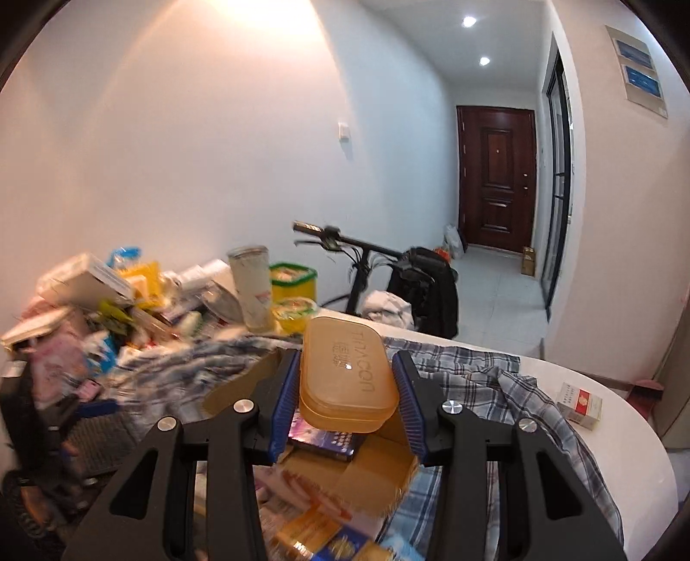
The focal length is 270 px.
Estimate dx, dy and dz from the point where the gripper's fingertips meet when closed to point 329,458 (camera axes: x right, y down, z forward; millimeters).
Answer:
(-17, 161, 134)

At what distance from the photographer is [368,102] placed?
1359 millimetres

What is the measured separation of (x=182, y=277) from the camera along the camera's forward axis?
0.625 meters

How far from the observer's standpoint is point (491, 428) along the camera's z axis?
6.6cm

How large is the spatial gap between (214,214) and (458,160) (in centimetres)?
371.4

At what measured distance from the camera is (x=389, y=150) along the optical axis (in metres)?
1.679

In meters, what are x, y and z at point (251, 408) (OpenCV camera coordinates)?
(-0.029, 0.038, 0.073)

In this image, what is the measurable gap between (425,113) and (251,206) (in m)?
2.173

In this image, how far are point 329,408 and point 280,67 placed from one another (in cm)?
126.3

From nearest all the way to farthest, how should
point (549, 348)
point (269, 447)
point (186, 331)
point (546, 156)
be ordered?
1. point (269, 447)
2. point (186, 331)
3. point (549, 348)
4. point (546, 156)

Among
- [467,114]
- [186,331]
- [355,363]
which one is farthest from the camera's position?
[467,114]

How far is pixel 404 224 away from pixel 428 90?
1.585 meters

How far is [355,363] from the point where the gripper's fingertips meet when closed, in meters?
0.015

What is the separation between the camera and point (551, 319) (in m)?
1.315

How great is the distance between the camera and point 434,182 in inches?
101.19

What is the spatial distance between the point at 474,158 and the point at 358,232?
2913 millimetres

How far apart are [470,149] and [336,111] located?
2988mm

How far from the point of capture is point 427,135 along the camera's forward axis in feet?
7.213

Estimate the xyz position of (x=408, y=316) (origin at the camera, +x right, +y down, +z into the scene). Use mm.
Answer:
(270, 116, 1073)

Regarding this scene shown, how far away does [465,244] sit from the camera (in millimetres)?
3534

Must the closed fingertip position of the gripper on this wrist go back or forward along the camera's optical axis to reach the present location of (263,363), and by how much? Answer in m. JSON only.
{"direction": "forward", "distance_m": 0.181}

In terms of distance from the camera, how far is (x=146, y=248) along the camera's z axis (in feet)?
2.108

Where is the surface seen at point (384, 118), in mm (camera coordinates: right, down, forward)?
(285, -1181, 1547)

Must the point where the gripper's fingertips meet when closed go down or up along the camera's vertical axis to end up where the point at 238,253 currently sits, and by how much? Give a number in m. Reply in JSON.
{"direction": "up", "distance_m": 0.108}

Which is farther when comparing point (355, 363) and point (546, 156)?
point (546, 156)

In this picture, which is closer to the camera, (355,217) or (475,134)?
(355,217)

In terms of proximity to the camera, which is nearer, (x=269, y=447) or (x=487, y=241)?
(x=269, y=447)
